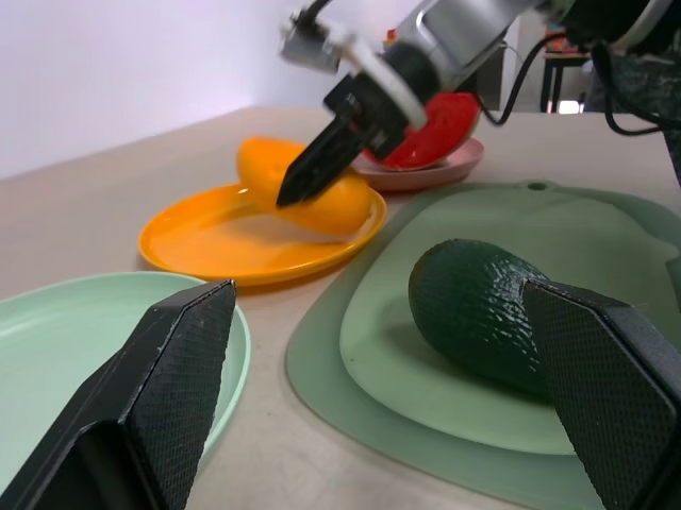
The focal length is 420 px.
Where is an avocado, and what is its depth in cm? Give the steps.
Pixel: (466, 282)
Endpoints: (467, 367), (510, 253)
Span in the image = √((510 − 467)² + (367 − 253)²) = 122 px
True span ≈ 5.3 cm
Distance = focal length × true span / span in the image = 420 × 5.3 / 122 = 18.2 cm
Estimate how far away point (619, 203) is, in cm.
34.6
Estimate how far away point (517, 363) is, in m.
0.159
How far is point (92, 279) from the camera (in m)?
0.267
